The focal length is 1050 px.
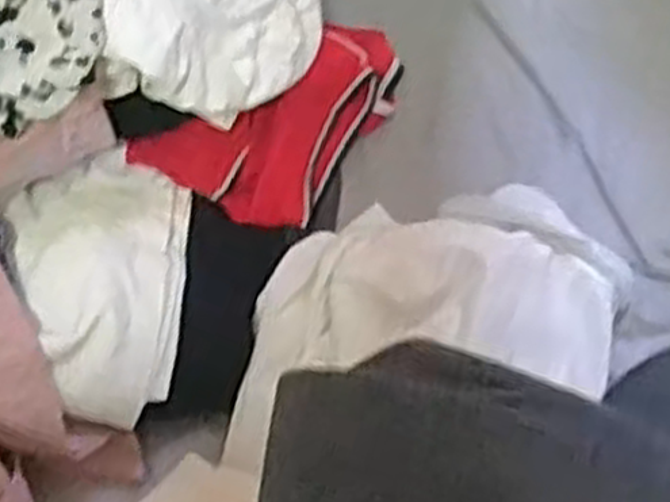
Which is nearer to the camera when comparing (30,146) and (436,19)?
(30,146)

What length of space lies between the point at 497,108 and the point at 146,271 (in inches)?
14.71

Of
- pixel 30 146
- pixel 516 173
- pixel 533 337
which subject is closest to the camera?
pixel 30 146

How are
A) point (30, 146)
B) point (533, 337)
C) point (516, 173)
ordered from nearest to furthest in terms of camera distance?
point (30, 146) → point (533, 337) → point (516, 173)

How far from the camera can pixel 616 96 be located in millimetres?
994

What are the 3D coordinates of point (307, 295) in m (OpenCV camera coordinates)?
(-0.023, 0.036, 0.863)

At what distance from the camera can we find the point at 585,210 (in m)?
0.946

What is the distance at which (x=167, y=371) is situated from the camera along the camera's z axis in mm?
796

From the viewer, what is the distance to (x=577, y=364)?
2.808 feet

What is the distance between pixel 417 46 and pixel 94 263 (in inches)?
15.46

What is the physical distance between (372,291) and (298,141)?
0.484 feet

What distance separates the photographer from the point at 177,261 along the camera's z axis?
32.60 inches

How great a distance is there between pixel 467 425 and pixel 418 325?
1.327 ft

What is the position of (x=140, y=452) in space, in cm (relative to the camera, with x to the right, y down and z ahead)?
(-15.2, 15.7, 81.4)

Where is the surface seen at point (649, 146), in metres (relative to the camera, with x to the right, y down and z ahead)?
(0.278, -0.095, 0.982)

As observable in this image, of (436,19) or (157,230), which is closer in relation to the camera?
(157,230)

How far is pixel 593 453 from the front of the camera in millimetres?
447

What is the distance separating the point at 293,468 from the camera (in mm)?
454

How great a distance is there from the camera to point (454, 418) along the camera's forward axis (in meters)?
0.445

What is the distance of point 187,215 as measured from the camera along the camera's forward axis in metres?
0.864

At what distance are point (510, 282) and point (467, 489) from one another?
44.2 centimetres

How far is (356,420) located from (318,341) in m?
0.397
